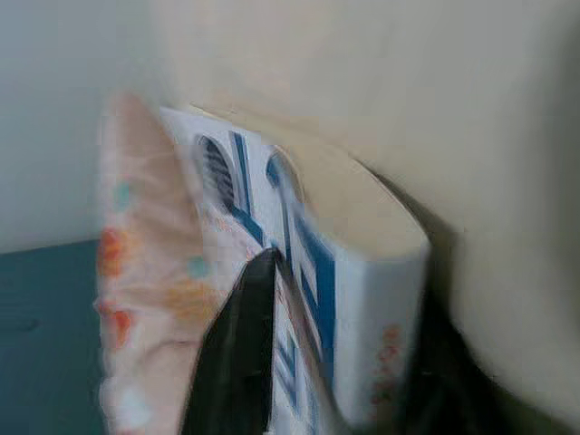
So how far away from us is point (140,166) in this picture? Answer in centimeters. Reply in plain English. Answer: Roughly 47 cm from the viewpoint.
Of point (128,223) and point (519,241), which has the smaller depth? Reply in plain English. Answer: Point (519,241) is closest.
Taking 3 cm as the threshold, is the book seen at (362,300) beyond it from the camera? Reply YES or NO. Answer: YES.
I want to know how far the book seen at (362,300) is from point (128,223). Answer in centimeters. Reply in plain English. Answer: Somewhere around 41 cm.
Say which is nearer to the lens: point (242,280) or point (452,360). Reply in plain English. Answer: It looks like point (452,360) is nearer.
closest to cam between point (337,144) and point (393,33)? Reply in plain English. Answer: Point (393,33) is closer.
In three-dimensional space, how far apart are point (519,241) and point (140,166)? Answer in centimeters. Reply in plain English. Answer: I'd say 48 cm.
